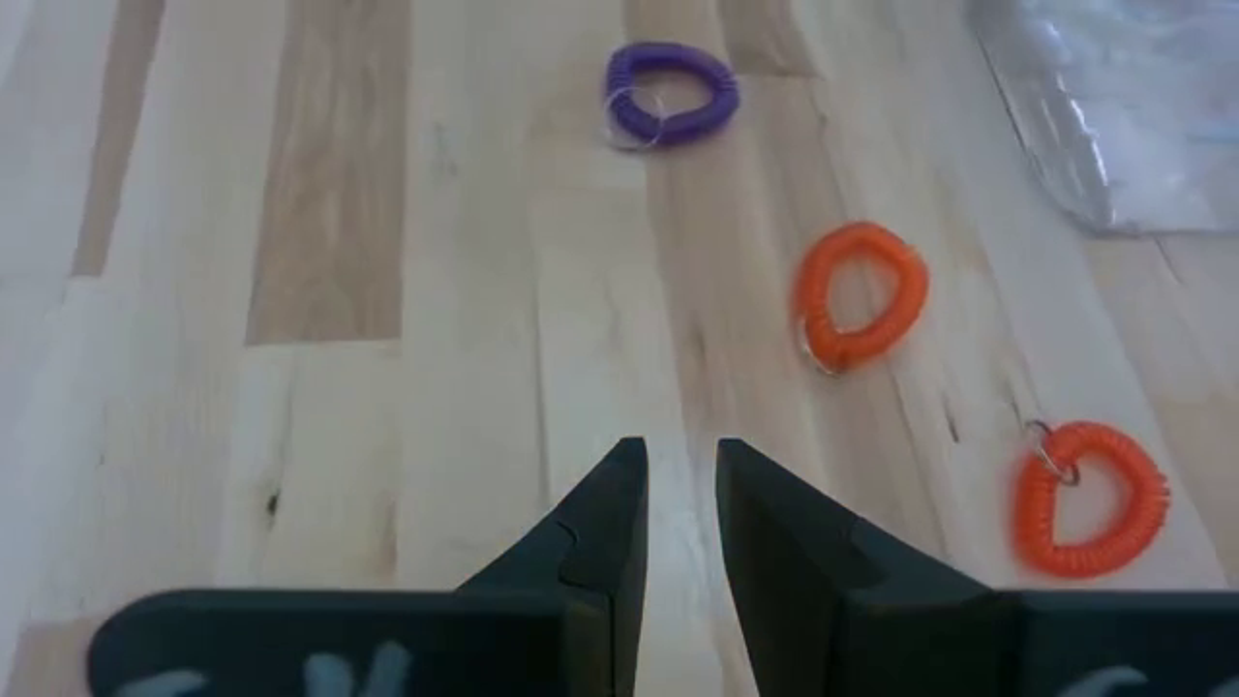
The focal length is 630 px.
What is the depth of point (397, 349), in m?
0.194
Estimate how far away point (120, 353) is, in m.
0.182
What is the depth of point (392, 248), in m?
0.208
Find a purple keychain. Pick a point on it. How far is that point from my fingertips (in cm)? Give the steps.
Where the fingertips would meet: pixel (684, 460), depth ≈ 10.9 cm
Purple keychain: pixel (643, 57), depth ≈ 25.2 cm
Ahead = object depth - fingertip depth = 25.2 - 10.9 = 14.3 cm
Right of the fingertips ≈ -0.2 cm
Down from the fingertips ≈ -13.7 cm
Straight-line distance = sqrt(ahead^2 + right^2 + down^2) = sqrt(14.3^2 + (-0.2)^2 + (-13.7)^2) = 19.8 cm
